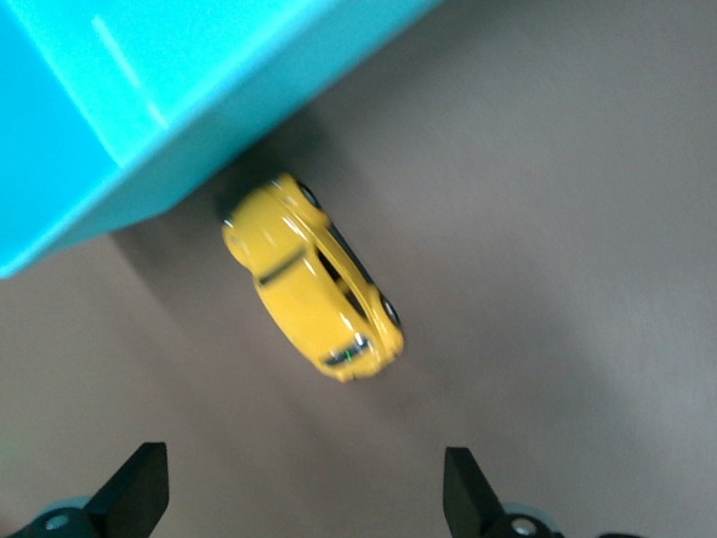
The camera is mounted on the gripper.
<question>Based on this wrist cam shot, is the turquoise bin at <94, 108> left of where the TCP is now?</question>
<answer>yes</answer>
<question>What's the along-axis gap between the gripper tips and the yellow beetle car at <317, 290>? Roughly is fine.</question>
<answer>5 centimetres.</answer>
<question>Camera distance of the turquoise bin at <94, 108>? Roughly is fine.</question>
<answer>Roughly 24 centimetres from the viewpoint.</answer>
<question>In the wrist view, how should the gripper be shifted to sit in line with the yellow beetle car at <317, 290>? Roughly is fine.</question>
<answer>You'd go 0 centimetres to the right and 6 centimetres up.</answer>
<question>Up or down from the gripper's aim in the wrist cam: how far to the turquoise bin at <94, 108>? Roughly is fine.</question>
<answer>Move 15 centimetres up.</answer>
